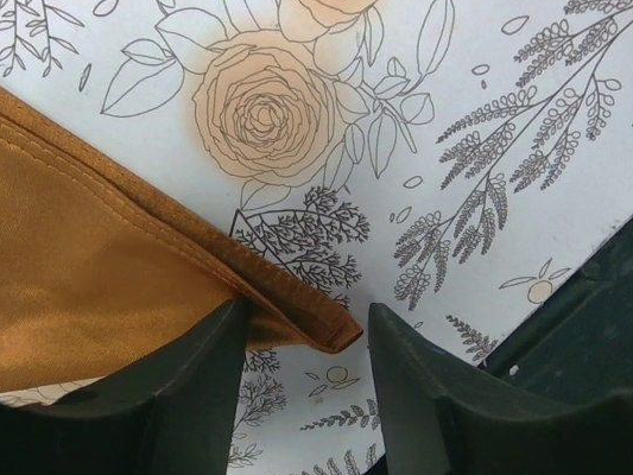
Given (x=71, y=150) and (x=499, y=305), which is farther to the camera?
(x=499, y=305)

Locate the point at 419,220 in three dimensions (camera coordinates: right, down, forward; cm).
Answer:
(3.1, -0.5, 14.2)

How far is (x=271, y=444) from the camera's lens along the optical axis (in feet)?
0.57

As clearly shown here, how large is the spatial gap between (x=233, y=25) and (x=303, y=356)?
10.4cm

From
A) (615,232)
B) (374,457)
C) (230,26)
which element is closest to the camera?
(230,26)

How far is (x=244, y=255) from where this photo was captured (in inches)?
5.59

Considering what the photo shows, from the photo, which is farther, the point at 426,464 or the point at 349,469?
the point at 349,469

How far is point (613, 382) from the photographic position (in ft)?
0.55

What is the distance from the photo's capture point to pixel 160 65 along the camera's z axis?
0.406ft

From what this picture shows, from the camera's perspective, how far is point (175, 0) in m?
0.12

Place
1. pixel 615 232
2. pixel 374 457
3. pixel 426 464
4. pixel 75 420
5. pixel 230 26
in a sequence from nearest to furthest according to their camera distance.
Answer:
pixel 75 420, pixel 426 464, pixel 230 26, pixel 615 232, pixel 374 457

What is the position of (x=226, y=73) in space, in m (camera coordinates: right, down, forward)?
(-0.024, -0.044, 0.125)

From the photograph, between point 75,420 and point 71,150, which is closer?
point 75,420

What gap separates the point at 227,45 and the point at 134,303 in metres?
0.08

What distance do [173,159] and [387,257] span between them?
0.07m

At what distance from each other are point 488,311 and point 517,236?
27mm

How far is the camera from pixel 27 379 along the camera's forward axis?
15.1cm

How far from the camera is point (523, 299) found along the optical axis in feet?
0.50

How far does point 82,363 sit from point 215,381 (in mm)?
71

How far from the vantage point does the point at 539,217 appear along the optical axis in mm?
142

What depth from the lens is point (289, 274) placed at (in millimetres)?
146

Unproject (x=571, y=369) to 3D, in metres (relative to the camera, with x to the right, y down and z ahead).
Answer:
(0.092, 0.048, 0.166)

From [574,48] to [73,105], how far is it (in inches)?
5.33
